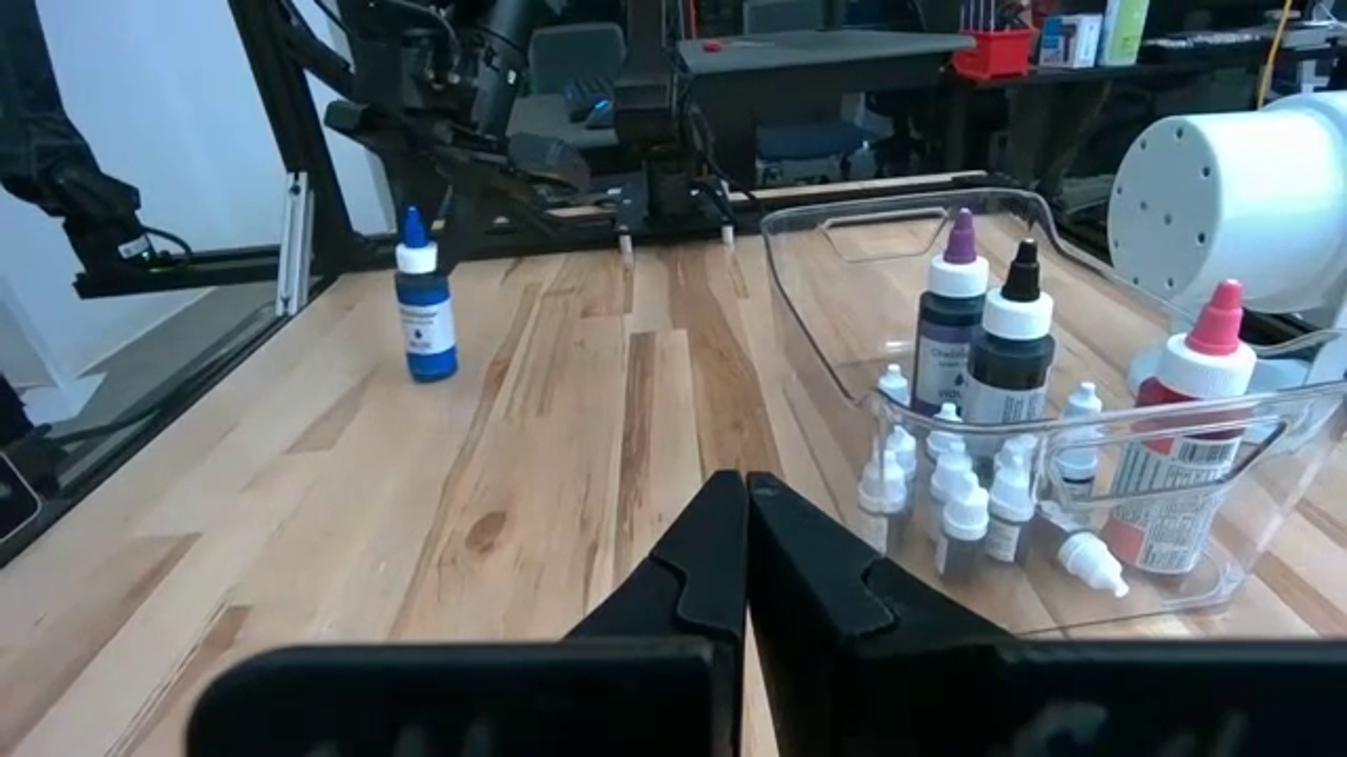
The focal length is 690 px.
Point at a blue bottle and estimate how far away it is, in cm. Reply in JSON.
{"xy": [417, 280], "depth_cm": 45.5}
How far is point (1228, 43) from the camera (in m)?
2.677
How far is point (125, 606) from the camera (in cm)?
31.4
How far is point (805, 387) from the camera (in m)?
0.439
